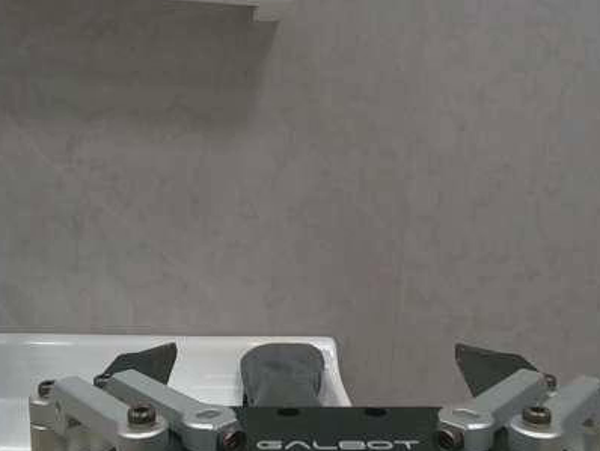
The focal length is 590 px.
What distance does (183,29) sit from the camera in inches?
24.17

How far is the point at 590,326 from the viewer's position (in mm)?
755

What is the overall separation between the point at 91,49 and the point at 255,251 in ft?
0.921

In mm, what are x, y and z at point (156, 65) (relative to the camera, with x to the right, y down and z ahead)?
(-153, -170, 617)

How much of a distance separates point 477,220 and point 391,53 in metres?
0.224

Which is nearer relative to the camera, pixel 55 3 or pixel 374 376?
pixel 55 3

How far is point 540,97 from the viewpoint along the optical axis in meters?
0.687

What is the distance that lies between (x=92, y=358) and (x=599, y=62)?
2.214 feet

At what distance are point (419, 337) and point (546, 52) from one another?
36.9 centimetres

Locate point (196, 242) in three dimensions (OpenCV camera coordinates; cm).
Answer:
(-11.7, 1.9, 66.3)

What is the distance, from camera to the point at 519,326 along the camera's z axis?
0.743 meters

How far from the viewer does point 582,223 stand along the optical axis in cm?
72.6

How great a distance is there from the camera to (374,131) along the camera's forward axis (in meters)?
0.668

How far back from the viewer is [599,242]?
0.733 m

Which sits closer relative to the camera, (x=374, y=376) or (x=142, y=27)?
(x=142, y=27)

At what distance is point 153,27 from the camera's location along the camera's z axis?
609mm

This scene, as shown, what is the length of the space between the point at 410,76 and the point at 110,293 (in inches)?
16.48

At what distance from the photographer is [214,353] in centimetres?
66.6

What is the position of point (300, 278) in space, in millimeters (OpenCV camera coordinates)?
(1, 62, 690)

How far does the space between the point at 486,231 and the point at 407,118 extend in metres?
0.170
